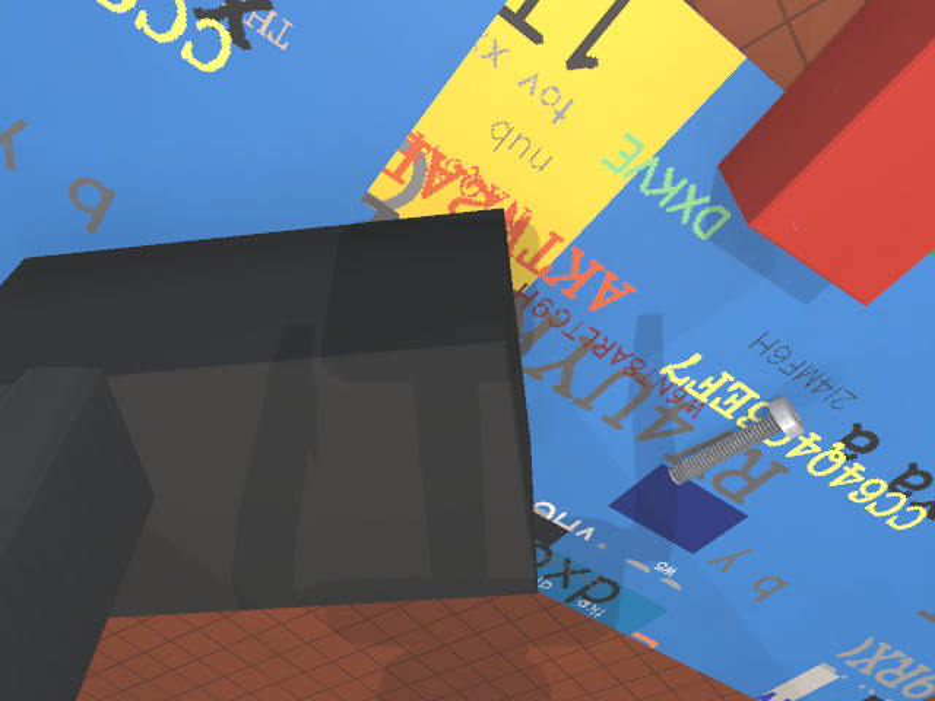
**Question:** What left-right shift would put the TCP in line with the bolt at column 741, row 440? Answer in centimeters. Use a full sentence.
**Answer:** Laterally, the bolt at column 741, row 440 lies away from the gripper tips by 8.9 centimeters to the right.

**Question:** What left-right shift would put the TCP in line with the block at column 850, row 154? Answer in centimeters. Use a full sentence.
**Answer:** Laterally, the block at column 850, row 154 lies away from the gripper tips by 8.3 centimeters to the right.

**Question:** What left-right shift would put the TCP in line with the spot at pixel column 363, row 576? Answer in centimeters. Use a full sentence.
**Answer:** Laterally, the spot at pixel column 363, row 576 lies away from the gripper tips by 4.5 centimeters to the left.

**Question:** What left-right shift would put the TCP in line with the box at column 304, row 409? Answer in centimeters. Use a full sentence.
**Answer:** Laterally, the box at column 304, row 409 lies away from the gripper tips by 5.5 centimeters to the left.

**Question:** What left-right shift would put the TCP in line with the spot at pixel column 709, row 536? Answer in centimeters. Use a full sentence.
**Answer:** Laterally, the spot at pixel column 709, row 536 lies away from the gripper tips by 9.1 centimeters to the right.

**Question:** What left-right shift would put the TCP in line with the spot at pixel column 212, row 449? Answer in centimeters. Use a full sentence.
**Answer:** Laterally, the spot at pixel column 212, row 449 lies away from the gripper tips by 8.2 centimeters to the left.

